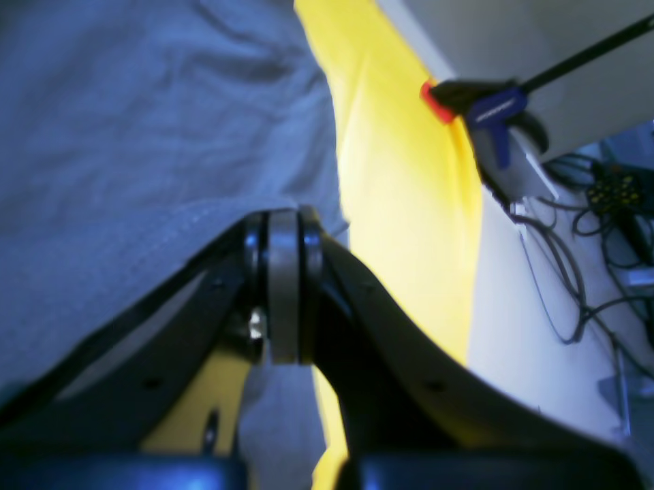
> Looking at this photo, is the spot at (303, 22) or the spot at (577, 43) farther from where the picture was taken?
spot at (577, 43)
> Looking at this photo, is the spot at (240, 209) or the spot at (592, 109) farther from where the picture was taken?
spot at (592, 109)
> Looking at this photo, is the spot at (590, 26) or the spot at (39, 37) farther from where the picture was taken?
spot at (590, 26)
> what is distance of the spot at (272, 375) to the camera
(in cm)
21.3
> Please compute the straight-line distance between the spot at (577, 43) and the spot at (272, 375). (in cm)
52.6
